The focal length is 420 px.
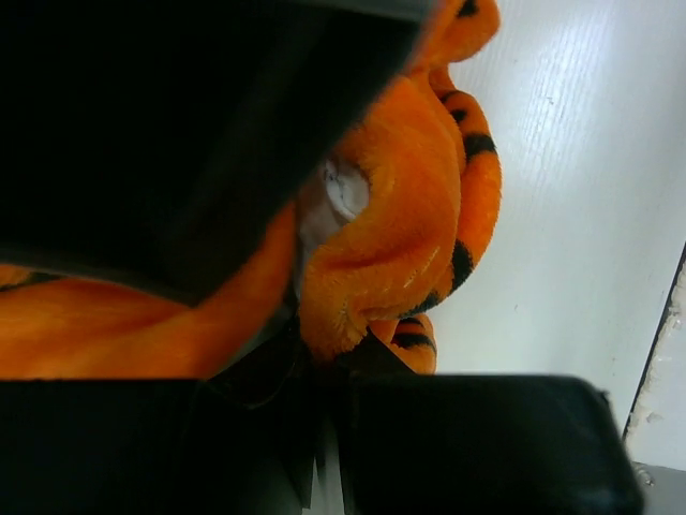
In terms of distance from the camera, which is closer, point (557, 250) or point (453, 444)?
point (453, 444)

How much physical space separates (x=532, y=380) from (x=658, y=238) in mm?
345

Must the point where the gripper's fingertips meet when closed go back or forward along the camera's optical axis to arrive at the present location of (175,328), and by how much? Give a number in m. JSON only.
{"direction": "back", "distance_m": 0.056}

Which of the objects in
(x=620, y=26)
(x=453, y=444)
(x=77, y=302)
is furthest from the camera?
(x=620, y=26)

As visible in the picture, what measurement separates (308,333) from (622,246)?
0.968 feet

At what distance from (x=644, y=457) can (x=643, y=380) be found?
64 millimetres

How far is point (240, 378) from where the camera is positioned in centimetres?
8.1

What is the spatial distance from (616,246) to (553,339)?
0.08 metres

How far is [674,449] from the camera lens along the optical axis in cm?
32.2

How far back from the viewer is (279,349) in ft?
0.32

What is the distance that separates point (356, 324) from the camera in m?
0.10

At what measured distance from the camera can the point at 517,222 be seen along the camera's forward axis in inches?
11.92

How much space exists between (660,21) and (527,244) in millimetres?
173

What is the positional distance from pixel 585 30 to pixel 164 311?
1.079 ft

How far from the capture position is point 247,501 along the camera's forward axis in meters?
0.06

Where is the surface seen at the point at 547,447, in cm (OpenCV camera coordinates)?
(1.5, 1.4, 3.1)

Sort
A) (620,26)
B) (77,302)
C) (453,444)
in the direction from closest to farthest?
(453,444), (77,302), (620,26)

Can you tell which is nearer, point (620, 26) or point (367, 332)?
point (367, 332)

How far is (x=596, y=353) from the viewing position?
1.032 ft

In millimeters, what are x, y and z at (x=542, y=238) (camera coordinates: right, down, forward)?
(146, -15, 304)

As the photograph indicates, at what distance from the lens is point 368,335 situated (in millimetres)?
105

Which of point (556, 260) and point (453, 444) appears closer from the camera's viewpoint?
point (453, 444)

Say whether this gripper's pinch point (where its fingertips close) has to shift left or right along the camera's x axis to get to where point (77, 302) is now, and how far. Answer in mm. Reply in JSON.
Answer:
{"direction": "left", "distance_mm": 51}

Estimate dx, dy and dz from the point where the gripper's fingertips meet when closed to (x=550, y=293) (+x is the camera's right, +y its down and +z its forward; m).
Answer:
(0.160, 0.009, 0.160)

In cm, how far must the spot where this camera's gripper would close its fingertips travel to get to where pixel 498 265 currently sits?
19.9

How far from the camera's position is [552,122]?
293 millimetres

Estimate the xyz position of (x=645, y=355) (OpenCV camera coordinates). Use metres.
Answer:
(0.231, 0.074, 0.314)
